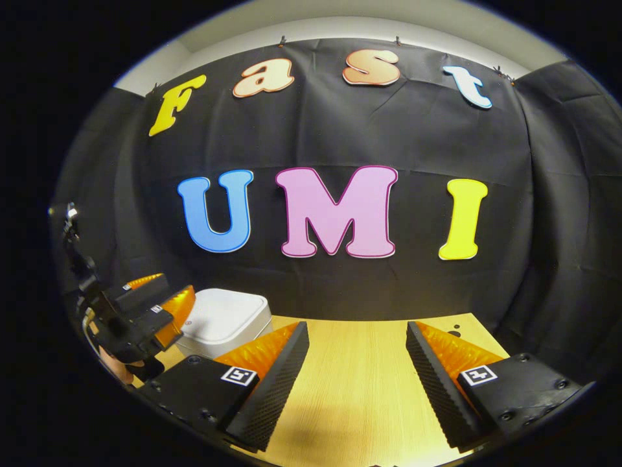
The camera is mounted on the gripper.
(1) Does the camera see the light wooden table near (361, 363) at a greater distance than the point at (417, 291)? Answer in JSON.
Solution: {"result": false}
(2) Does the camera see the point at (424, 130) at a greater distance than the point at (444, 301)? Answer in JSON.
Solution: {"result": false}
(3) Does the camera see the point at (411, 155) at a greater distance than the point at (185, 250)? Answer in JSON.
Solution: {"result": false}
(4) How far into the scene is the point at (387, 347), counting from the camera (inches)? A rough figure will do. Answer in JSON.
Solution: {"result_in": 22}
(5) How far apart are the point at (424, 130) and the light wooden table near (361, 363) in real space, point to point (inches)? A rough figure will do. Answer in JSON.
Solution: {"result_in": 33}
